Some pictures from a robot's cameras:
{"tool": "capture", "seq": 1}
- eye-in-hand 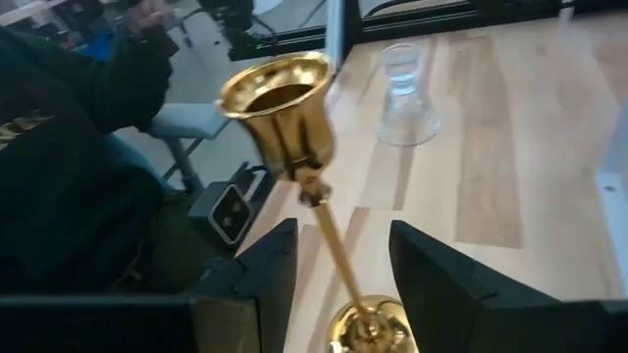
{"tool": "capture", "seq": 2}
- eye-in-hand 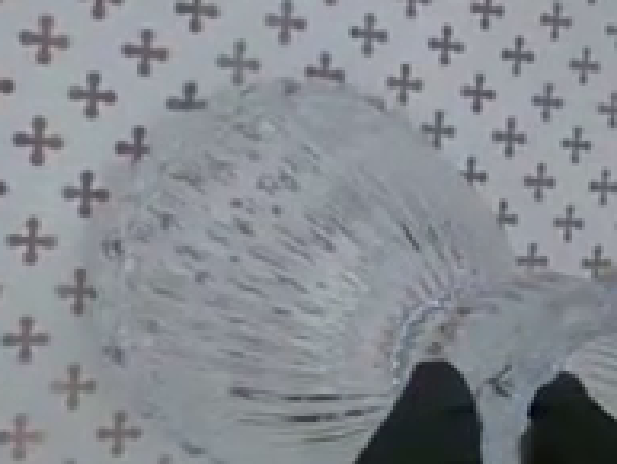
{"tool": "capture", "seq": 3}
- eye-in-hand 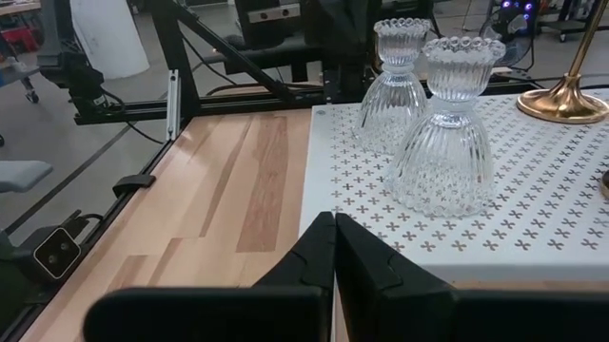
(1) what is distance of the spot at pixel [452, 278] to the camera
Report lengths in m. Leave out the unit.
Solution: 0.156
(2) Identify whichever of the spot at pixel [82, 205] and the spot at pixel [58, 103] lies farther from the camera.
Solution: spot at pixel [58, 103]
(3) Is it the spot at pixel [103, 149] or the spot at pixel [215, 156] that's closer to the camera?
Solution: spot at pixel [215, 156]
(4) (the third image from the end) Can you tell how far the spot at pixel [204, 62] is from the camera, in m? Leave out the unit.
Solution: 3.176
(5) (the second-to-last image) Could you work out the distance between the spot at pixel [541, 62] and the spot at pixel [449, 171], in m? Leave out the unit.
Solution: 0.029
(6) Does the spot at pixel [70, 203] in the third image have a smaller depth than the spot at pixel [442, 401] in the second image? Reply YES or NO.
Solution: NO.
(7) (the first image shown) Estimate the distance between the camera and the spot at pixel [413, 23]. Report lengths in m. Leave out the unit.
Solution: 0.511
